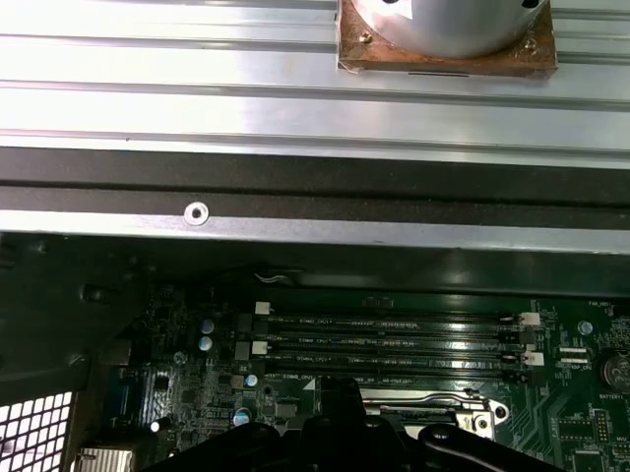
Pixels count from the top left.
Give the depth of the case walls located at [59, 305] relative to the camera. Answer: 0.126 metres.
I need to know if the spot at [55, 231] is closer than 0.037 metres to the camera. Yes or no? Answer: No.
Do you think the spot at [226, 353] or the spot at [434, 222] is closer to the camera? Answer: The spot at [434, 222].
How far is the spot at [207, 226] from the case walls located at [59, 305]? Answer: 0.080 metres.
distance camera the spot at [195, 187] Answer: 0.081 metres.
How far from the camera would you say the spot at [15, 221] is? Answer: 0.081 metres.
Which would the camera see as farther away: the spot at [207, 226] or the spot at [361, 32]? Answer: The spot at [361, 32].
